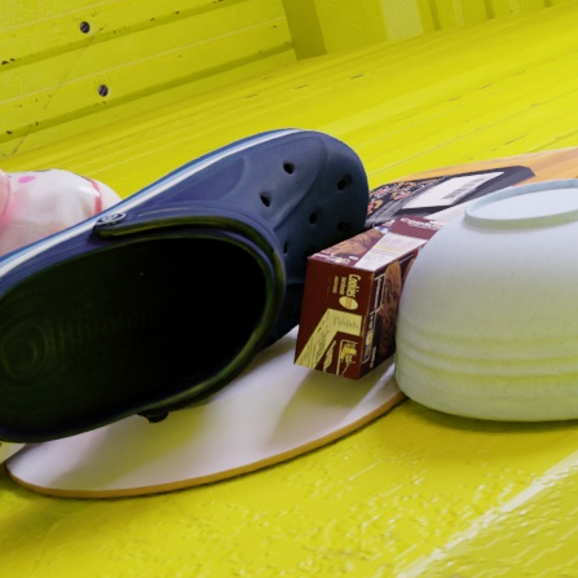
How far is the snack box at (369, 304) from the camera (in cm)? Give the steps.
Edges: (408, 216), (346, 378)
True size ~ 8.7 cm
Apparent size = sqrt((408 - 346)**2 + (378 - 216)**2) = 173 px
Focal length ~ 1190 px
Depth = focal length * true size / apparent size = 1190 * 8.7 / 173 = 59.8 cm
